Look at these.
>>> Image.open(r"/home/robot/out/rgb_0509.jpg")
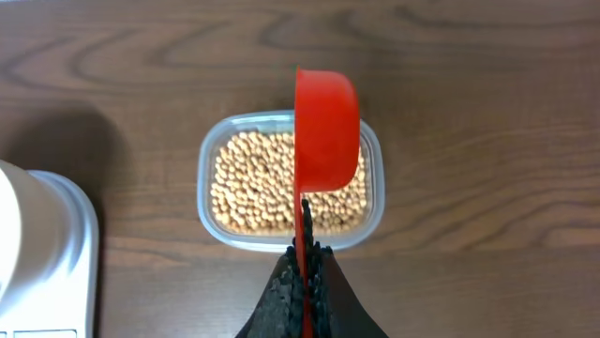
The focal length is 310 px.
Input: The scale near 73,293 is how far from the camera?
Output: approx. 30.5cm
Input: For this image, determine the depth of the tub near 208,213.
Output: approx. 26.2cm
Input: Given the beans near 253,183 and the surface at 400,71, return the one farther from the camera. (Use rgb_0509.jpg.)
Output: the surface at 400,71
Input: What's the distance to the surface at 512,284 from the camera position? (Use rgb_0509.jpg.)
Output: approx. 30.1cm
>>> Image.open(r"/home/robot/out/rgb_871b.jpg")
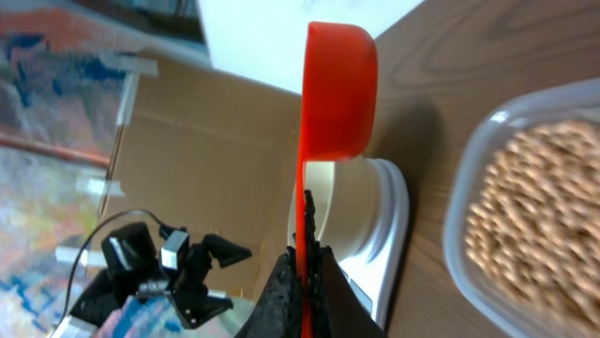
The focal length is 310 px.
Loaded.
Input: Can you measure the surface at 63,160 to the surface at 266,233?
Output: approx. 76.7cm
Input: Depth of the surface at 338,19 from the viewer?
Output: approx. 55.0cm
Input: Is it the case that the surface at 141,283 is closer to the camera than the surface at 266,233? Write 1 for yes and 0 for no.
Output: 1
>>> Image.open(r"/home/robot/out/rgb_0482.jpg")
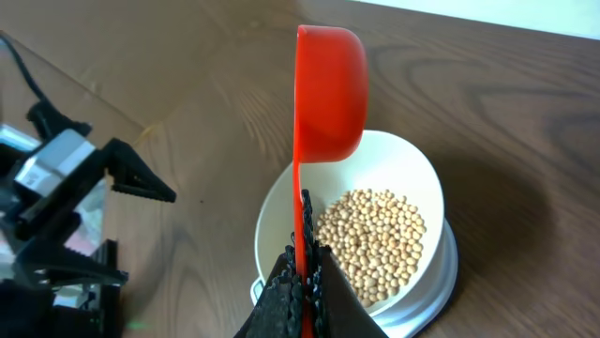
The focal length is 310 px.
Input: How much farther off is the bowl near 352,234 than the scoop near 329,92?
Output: approx. 18.9cm
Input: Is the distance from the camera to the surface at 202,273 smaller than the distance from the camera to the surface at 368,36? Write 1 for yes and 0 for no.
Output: 1
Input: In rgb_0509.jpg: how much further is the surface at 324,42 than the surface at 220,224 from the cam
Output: approx. 9.7cm
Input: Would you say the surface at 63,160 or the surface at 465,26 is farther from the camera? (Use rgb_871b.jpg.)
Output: the surface at 63,160
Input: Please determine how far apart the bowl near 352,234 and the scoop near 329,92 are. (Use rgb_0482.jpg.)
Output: approx. 21.4cm
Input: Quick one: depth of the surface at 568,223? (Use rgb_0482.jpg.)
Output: approx. 24.4cm
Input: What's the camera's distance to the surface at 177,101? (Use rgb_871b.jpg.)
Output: approx. 110.7cm
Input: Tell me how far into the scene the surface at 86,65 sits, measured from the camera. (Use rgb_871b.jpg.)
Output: approx. 105.1cm
